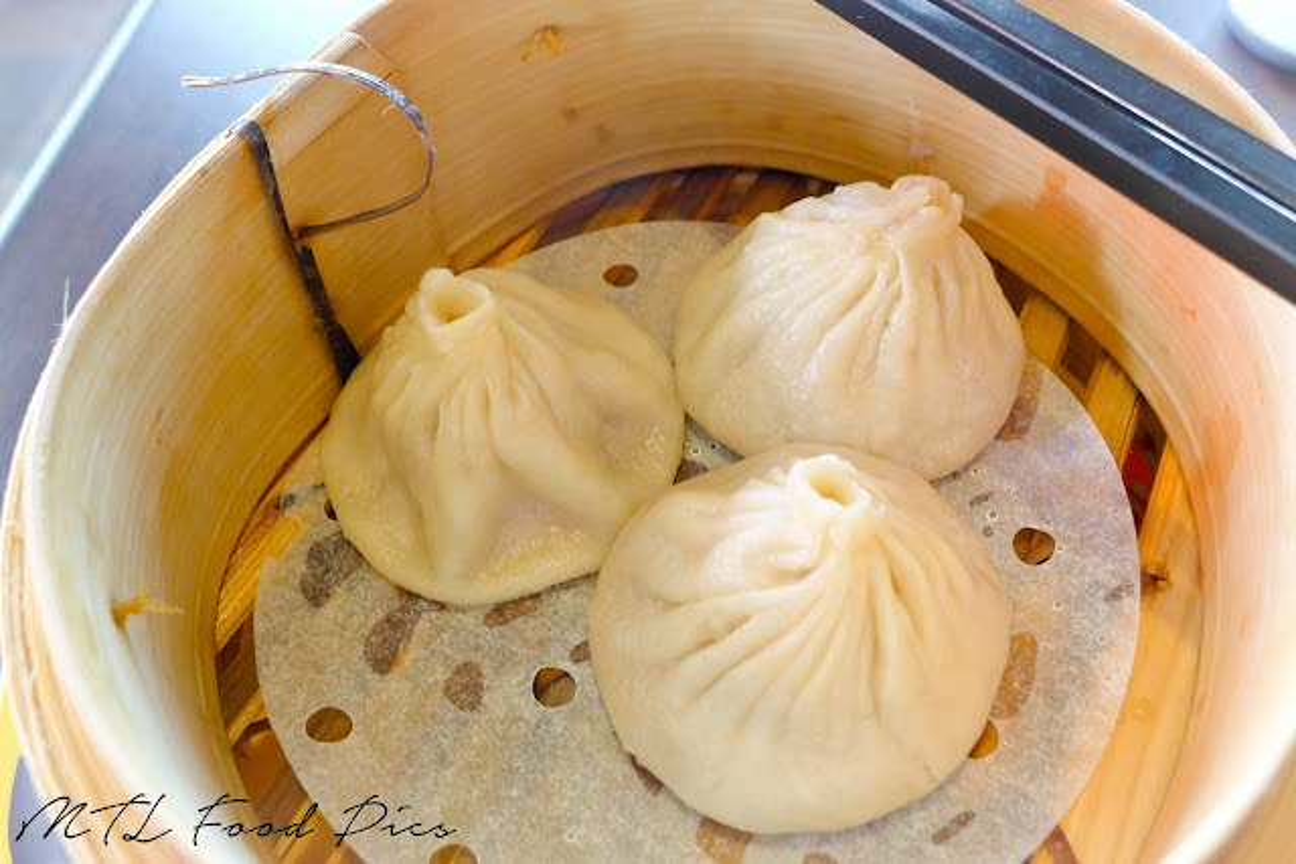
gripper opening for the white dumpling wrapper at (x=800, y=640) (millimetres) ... 58
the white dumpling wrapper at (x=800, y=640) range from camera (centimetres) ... 24.4
